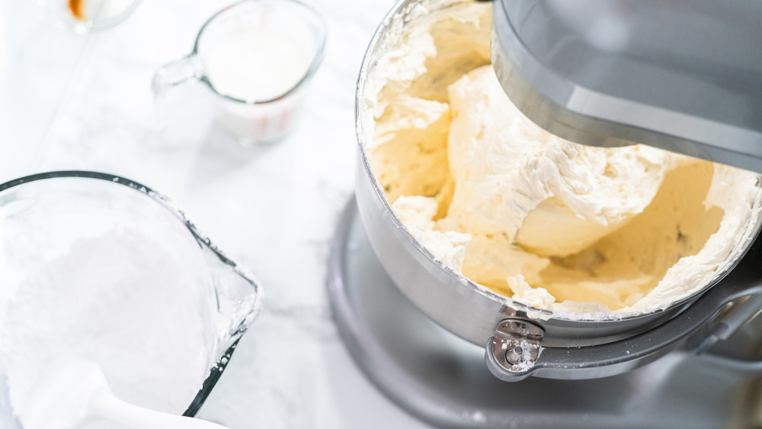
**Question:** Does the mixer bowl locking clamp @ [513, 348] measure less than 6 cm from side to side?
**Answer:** Yes

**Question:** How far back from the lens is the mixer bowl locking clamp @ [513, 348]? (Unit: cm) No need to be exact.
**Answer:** 58 cm

